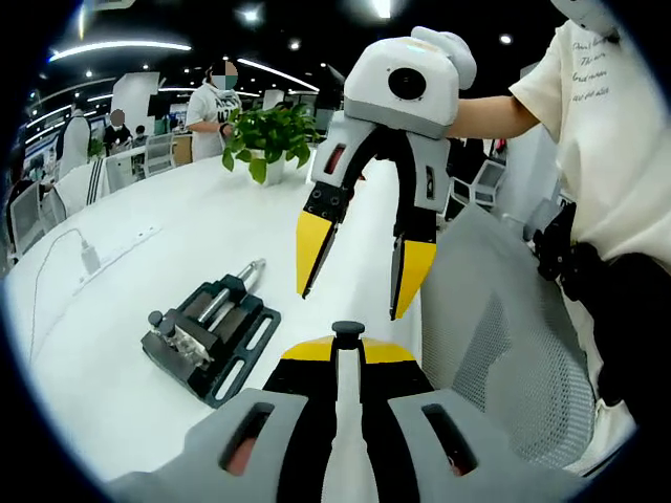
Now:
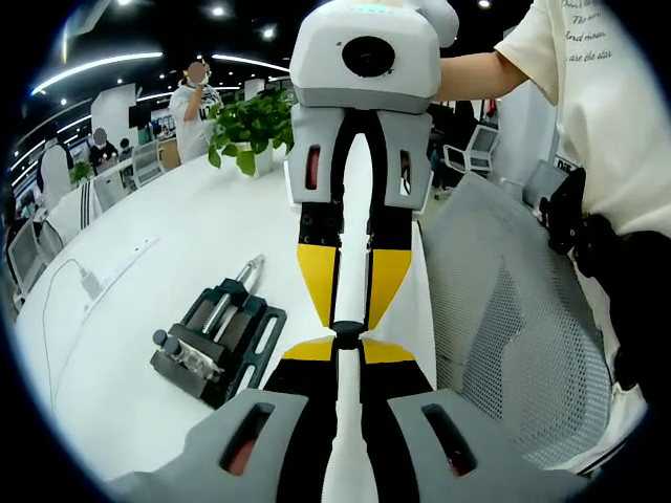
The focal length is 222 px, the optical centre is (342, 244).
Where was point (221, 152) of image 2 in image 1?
[235, 156]
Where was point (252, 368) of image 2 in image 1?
[241, 362]
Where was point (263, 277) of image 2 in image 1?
[262, 279]
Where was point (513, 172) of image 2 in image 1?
[515, 209]
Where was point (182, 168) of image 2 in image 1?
[194, 165]
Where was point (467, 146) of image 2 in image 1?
[473, 180]
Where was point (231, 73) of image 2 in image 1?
[253, 80]
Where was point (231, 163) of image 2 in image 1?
[243, 168]
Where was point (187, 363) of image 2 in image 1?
[179, 346]
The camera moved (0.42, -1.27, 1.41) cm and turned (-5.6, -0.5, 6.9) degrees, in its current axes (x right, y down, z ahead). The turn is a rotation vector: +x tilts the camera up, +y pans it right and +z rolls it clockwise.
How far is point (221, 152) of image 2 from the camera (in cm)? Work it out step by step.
Same point in image 1: (235, 156)
Lens distortion: too large to triangulate
Depth by eye ≈ 59.7 cm
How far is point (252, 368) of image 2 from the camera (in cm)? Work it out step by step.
Same point in image 1: (241, 362)
Lens distortion: too large to triangulate
Depth by eye ≈ 19.7 cm
